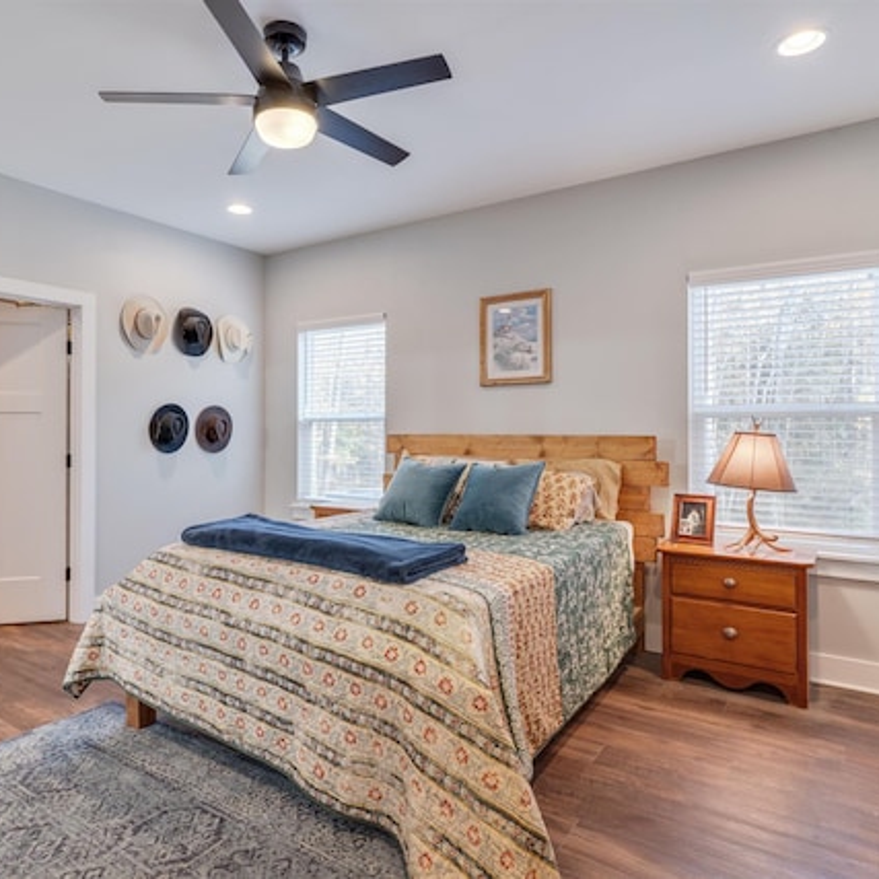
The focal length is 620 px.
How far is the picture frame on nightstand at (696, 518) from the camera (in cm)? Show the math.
Opposite edges: (693, 494), (693, 543)
Real size ≈ 25.6 cm
Size in the image = 543 - 494 = 49 px
Distance = focal length · real size / size in the image = 620 · 25.6 / 49 = 323.9 cm
